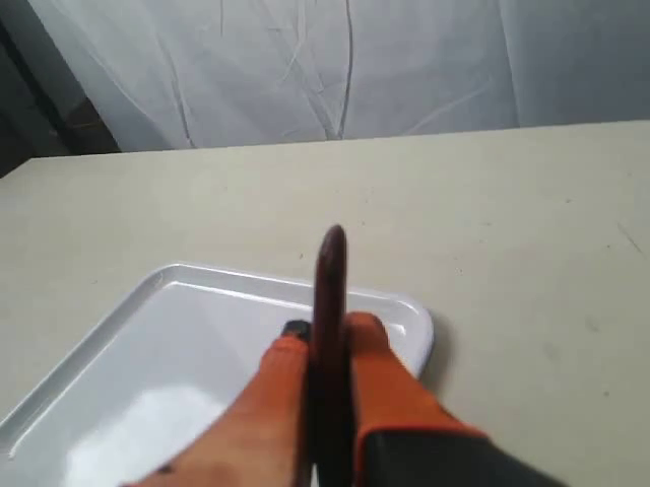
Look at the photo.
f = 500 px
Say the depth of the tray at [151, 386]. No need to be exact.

about 33 cm

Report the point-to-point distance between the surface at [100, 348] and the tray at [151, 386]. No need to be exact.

about 7 cm

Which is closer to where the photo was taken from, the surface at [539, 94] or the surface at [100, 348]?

the surface at [100, 348]

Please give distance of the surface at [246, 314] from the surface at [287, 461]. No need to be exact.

about 30 cm

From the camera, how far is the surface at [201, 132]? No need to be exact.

about 83 cm

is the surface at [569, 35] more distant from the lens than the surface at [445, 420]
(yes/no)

yes

